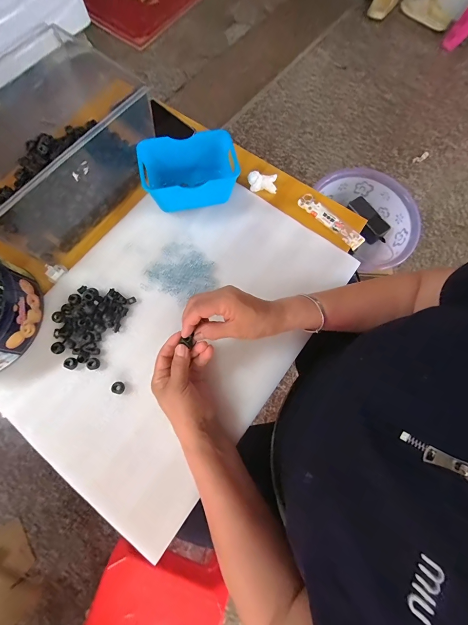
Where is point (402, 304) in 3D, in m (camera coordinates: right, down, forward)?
(0.208, -0.009, 0.337)

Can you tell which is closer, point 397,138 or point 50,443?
point 50,443

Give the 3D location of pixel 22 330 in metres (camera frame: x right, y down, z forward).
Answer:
(-0.302, 0.025, 0.390)

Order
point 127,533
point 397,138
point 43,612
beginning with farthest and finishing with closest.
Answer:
point 397,138 > point 43,612 > point 127,533

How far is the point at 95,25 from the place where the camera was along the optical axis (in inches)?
47.70

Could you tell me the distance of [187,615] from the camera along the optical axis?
0.53m

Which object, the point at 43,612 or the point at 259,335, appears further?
the point at 43,612

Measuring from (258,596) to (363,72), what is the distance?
1.74 metres

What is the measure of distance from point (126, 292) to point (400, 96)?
4.922ft

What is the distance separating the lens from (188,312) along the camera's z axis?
33.7cm

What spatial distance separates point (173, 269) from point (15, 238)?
268 mm

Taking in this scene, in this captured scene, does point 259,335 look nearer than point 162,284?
Yes

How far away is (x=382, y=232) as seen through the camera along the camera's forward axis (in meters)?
0.77

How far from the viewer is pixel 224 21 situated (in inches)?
51.10

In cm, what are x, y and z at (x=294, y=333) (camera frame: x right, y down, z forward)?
(8.6, 2.9, 38.8)

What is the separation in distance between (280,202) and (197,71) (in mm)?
1130

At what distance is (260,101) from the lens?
1178 millimetres

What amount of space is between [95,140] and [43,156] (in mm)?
96

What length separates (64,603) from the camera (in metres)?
0.75

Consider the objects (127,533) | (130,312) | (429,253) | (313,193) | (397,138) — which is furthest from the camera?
(397,138)

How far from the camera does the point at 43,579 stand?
766 mm

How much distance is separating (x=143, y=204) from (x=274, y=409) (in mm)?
703

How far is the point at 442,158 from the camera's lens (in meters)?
1.13
